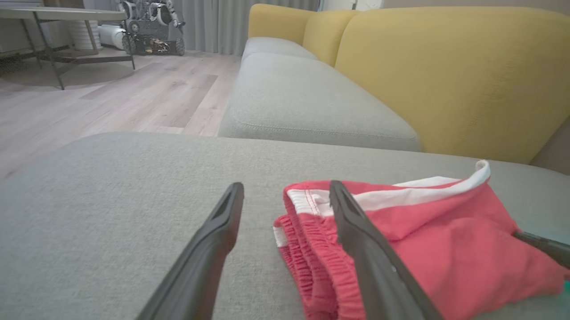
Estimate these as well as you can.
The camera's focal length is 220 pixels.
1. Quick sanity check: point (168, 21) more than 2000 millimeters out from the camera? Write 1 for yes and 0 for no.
1
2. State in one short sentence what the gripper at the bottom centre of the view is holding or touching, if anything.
The gripper is open beside the red and white fabric and doesn't appear to be holding anything.
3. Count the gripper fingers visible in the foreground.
Two fingers
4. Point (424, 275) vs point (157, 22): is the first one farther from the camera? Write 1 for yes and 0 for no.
0
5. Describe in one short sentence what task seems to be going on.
The gripper seems to be handling or folding a piece of clothing on a grey cushioned surface.
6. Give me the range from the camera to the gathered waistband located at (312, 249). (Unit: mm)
142 millimeters
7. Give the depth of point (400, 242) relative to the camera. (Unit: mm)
192 millimeters
